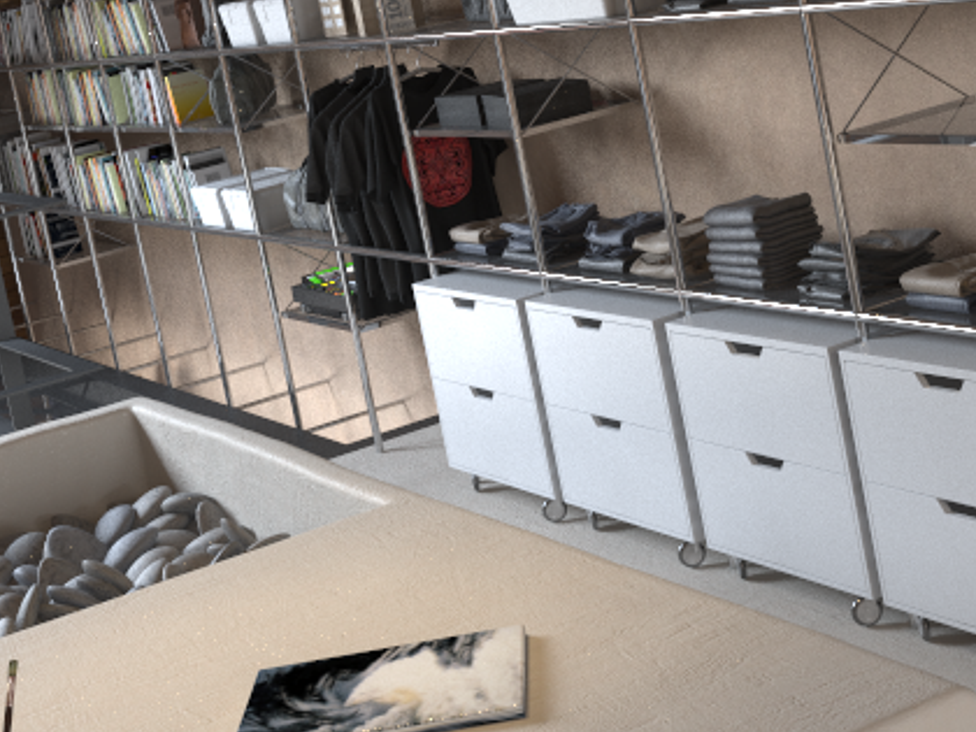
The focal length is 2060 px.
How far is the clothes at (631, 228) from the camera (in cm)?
471.0
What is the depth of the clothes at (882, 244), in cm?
401.1
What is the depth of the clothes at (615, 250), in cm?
470.9
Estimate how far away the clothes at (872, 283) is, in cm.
402.3
